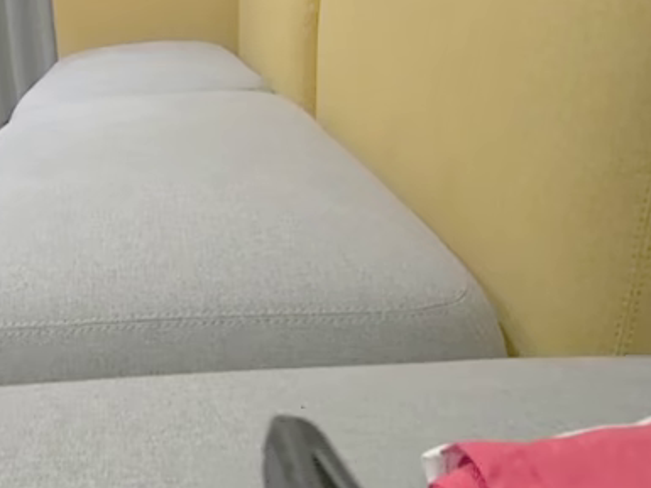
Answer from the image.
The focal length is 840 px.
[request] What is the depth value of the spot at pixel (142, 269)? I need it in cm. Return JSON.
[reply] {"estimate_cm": 66.7}
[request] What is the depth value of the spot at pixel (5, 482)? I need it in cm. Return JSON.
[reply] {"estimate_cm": 31.4}
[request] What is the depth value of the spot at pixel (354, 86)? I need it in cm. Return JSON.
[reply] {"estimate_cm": 132.0}
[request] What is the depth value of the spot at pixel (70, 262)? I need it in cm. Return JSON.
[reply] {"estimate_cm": 67.2}
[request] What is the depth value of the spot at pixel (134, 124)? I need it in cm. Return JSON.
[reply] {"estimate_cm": 122.3}
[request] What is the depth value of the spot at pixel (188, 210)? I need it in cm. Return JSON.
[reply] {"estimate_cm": 78.1}
